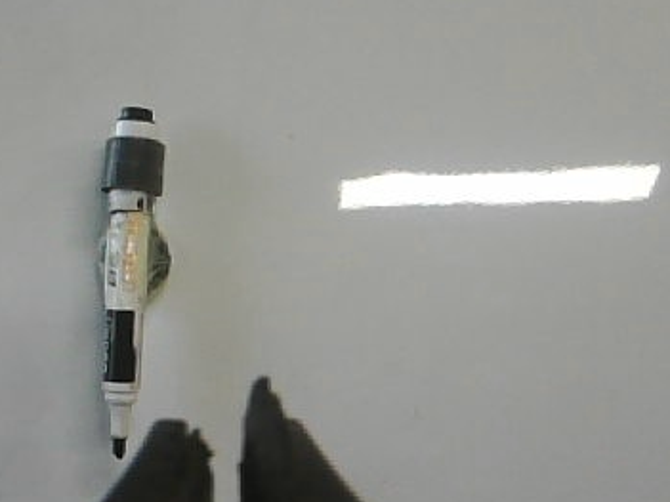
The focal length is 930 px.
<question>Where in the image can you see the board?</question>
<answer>x=537, y=27</answer>
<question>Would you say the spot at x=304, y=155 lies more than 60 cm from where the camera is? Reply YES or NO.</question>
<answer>NO</answer>
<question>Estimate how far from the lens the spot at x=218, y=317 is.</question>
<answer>38.9 cm</answer>
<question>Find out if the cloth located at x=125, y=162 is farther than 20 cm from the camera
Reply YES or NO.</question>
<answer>not visible</answer>
